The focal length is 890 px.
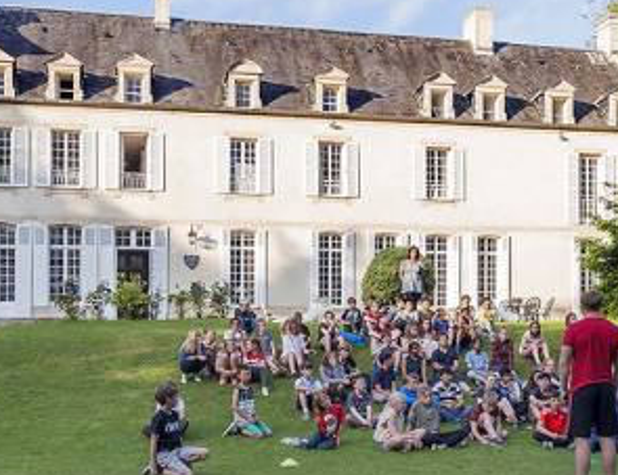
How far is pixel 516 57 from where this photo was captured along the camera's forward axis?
33547mm

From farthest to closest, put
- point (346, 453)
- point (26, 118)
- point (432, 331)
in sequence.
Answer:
point (26, 118) → point (432, 331) → point (346, 453)

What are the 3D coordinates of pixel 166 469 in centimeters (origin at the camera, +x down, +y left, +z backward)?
(232, 142, -885)

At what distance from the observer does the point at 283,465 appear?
9688mm

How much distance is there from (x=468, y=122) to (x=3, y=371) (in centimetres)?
1928

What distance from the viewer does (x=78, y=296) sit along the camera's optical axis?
2540 cm

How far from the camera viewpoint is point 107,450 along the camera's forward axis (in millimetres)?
10961

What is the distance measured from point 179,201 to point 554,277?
512 inches

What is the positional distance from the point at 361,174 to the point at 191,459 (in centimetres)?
2060

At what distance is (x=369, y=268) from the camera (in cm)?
2521

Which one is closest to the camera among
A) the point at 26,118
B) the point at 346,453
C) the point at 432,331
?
the point at 346,453

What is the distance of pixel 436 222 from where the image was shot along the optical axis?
29844mm

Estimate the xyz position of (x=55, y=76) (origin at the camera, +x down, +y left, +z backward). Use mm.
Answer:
(-5002, 7862, -27473)

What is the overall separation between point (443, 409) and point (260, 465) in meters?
3.72

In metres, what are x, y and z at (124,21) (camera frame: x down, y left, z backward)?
(-7.44, 6.36, -30.56)

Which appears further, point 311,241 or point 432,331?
point 311,241

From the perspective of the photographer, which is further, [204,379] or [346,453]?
[204,379]

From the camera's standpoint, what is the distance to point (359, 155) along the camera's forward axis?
29.5 meters

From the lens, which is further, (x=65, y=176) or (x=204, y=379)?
(x=65, y=176)

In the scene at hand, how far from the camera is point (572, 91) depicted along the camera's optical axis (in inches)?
1226

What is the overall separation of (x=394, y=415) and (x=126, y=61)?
64.9 feet

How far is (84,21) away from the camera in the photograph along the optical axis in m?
30.1

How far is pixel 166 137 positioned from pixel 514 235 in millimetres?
12184
